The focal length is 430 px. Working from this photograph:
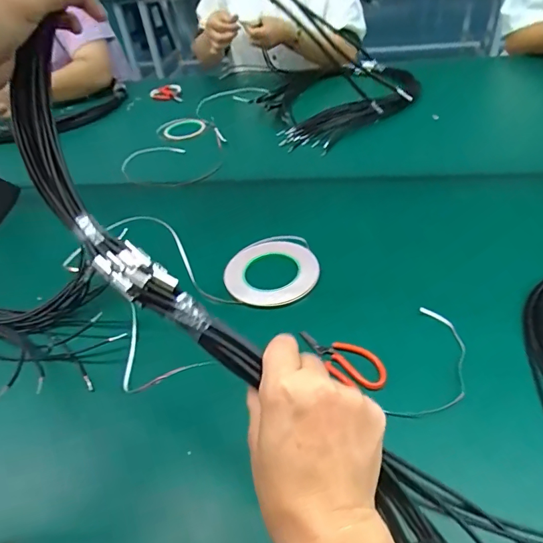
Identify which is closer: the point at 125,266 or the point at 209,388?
the point at 125,266

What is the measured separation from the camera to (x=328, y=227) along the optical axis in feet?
2.779

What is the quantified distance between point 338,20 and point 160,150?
1.787ft

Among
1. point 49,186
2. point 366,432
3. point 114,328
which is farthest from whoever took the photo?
point 114,328

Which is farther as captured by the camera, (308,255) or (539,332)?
(308,255)

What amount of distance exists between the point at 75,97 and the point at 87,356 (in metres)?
0.971

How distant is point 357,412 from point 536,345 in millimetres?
317

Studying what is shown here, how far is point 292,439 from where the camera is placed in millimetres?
223

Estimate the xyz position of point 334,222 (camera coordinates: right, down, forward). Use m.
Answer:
(0.124, -0.097, 0.843)

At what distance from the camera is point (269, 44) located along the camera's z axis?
1.033 m

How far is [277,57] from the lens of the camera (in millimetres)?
1101

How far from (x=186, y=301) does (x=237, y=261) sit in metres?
0.337

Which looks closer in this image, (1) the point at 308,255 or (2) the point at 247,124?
(1) the point at 308,255

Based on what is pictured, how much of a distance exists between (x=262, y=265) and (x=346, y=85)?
529 mm

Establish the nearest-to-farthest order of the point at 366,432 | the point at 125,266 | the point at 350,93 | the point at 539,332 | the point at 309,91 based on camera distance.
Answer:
the point at 366,432 < the point at 125,266 < the point at 539,332 < the point at 350,93 < the point at 309,91

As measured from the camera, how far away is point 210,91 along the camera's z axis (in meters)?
1.174

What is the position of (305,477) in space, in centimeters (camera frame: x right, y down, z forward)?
(1.7, 10.4, 21.5)

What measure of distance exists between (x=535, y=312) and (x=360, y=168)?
51.0 cm

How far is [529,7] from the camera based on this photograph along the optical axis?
3.407ft

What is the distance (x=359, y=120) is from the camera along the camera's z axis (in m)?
0.875

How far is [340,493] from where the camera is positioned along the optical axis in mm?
218

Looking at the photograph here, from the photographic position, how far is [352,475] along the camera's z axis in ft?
0.737

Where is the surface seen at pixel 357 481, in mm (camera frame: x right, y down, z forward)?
(45, 111, 225)
